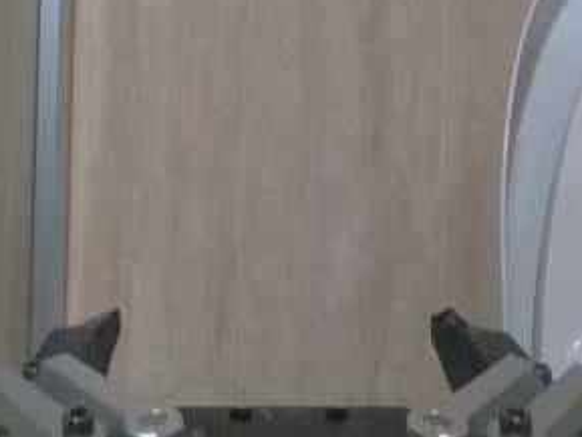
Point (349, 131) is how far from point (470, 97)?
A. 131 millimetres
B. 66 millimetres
A
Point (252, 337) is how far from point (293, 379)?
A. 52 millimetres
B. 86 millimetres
A
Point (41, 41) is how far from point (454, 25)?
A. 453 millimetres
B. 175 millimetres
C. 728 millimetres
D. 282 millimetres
A
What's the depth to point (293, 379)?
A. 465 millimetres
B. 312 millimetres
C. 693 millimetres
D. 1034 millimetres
C
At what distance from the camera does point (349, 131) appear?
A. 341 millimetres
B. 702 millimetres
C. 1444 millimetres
B
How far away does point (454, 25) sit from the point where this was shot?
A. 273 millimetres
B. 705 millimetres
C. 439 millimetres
B
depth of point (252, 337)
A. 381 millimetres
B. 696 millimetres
B
